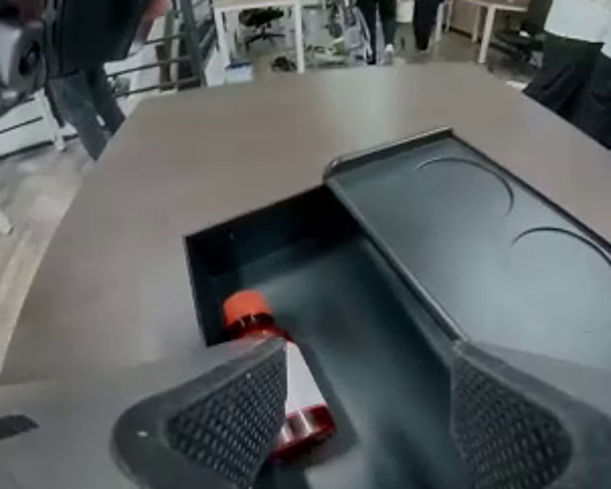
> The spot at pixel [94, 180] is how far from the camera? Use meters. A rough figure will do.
0.42
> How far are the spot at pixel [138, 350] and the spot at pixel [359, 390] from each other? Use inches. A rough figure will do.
7
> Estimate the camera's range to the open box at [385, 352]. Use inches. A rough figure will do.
9
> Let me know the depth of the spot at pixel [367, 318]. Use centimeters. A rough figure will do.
26
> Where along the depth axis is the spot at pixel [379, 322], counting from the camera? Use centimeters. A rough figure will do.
26
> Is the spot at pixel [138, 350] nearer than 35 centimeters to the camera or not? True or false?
true
